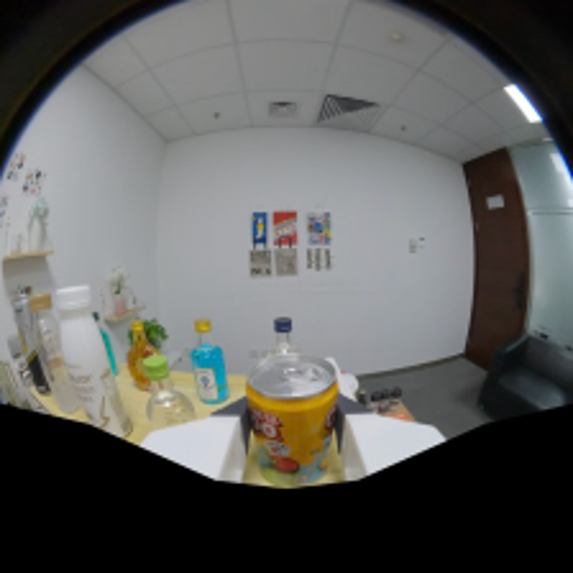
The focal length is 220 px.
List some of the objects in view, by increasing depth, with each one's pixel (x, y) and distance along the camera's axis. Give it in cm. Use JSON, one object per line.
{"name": "clear glass bottle", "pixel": [164, 408], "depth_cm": 12.1}
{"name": "clear bottle green cap", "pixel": [157, 369], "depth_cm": 12.1}
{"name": "clear glass bottle", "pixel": [208, 359], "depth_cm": 21.9}
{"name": "amber glass bottle", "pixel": [141, 349], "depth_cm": 22.6}
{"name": "clear bottle blue cap", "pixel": [282, 326], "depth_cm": 22.6}
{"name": "green potted plant", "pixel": [154, 331], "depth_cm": 126.7}
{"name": "colorful wall poster", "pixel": [259, 218], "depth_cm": 187.1}
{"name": "colorful wall poster", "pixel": [285, 223], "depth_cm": 188.6}
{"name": "colorful wall poster", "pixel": [318, 223], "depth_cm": 189.8}

